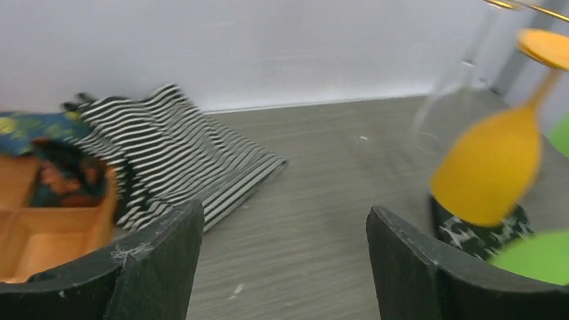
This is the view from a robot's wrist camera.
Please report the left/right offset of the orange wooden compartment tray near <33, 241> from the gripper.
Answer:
Should be 0.292 m to the left.
